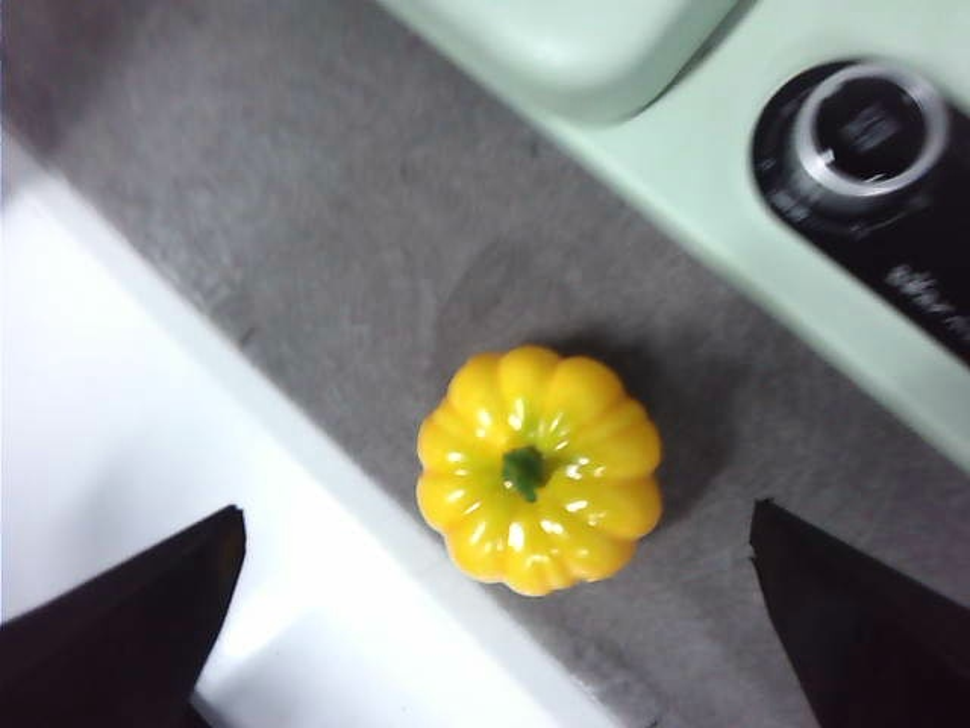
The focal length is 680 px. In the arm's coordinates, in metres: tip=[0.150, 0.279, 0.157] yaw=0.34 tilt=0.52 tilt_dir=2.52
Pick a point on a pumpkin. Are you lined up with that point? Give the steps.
Pumpkin: at (538, 469)
Where the gripper would land: (585, 476)
Offset right in the image ≈ -0.014 m
Offset up in the image ≈ 0.002 m
Image right, in the arm's axes = (cos(yaw), sin(yaw)) = (cos(0.34), sin(0.34)) = (0.943, 0.333)
Image up, in the arm's axes = (-sin(yaw), cos(yaw)) = (-0.333, 0.943)
Move = offset right * image right + offset up * image up = -0.014 * (0.943, 0.333) + 0.002 * (-0.333, 0.943) = (-0.014, -0.003) m
New position = tip + move = (0.150, 0.279) + (-0.014, -0.003) = (0.136, 0.276) m
Distance to move = sqrt((-0.014)^2 + (-0.003)^2) = 0.014 m
Lined up (within 0.02 m)? 0.014 < 0.02, so yes
